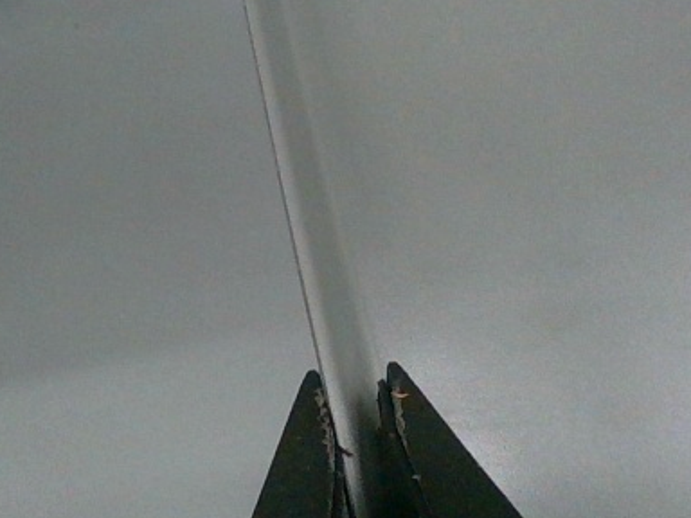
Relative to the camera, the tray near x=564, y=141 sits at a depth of 12.7 centimetres.
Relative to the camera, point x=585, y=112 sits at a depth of 13.0 centimetres.
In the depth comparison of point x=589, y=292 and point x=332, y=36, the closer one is point x=589, y=292.
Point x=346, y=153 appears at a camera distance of 12.3 centimetres.
